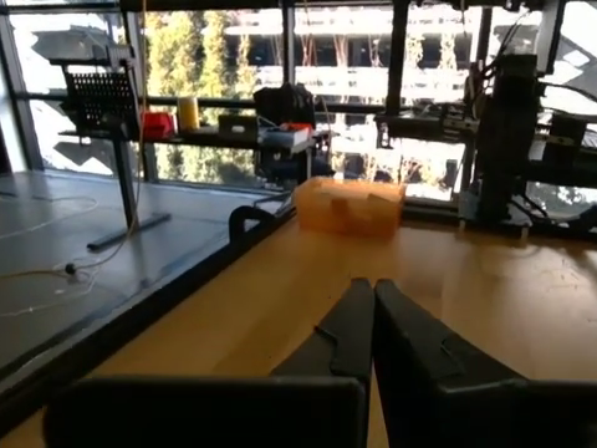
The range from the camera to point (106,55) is 236 cm.
